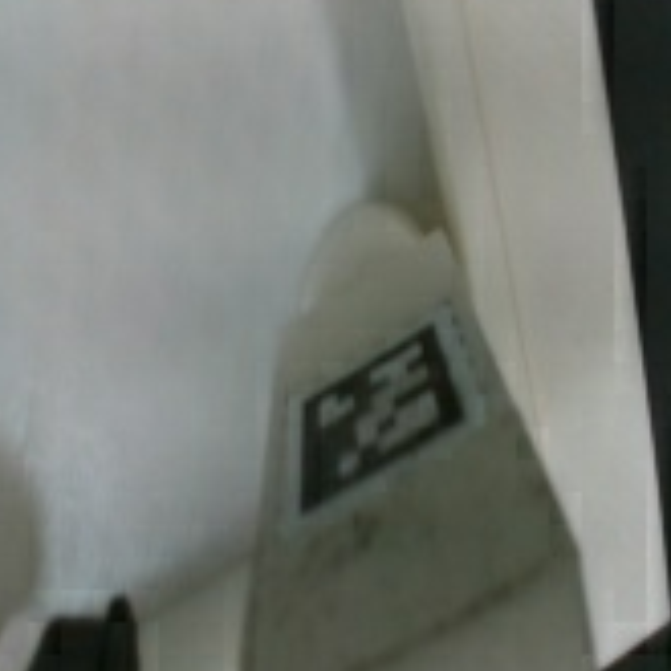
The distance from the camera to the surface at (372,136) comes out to 13.3 centimeters.
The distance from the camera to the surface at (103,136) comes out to 13.3 centimeters.
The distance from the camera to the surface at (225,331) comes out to 14.0 centimeters.
